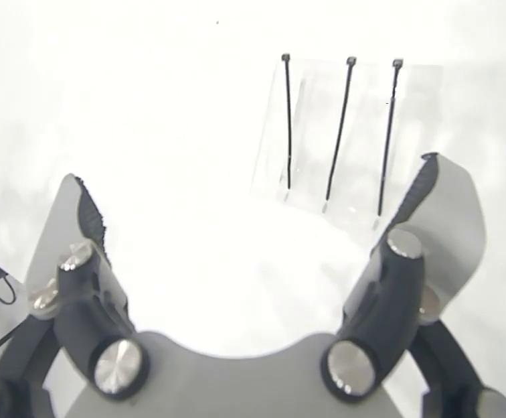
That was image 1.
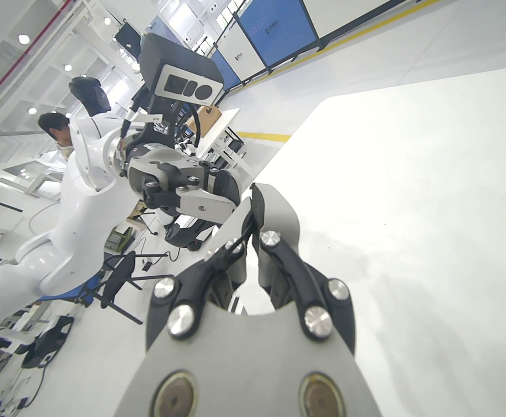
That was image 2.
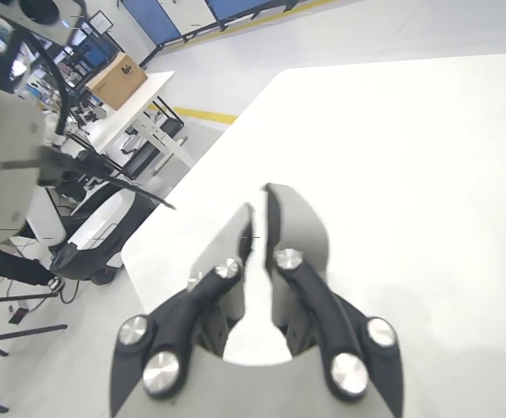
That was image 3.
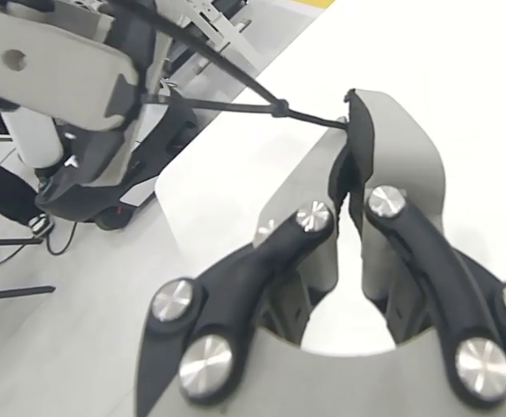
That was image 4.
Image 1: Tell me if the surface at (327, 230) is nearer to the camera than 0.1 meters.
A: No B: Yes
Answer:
A
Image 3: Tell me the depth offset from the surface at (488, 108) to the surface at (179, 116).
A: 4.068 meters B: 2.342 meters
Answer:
B
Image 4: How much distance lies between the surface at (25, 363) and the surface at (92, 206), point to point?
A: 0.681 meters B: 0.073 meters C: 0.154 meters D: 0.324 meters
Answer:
A
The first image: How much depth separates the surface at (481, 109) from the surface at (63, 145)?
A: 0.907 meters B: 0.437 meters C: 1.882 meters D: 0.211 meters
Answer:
D
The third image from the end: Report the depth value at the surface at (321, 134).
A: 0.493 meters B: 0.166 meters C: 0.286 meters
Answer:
A
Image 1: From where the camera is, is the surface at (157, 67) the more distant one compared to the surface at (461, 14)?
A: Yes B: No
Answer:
A
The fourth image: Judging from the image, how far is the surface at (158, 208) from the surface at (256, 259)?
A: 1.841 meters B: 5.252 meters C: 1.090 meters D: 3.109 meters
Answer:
A
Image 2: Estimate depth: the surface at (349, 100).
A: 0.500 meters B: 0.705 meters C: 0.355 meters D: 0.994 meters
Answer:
A
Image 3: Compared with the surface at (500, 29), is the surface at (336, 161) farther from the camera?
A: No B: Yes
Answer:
A
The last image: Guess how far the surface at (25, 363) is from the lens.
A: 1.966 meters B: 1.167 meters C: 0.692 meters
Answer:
A
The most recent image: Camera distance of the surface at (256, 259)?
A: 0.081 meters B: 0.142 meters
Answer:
A
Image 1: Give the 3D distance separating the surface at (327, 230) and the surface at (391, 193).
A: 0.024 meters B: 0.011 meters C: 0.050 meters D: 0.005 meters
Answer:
C
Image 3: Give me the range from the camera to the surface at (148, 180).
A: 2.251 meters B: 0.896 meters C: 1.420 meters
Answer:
A
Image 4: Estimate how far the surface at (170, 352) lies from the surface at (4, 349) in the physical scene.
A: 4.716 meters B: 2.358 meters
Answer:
B
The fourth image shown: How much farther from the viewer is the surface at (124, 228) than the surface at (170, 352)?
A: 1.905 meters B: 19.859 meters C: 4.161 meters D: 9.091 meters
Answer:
A
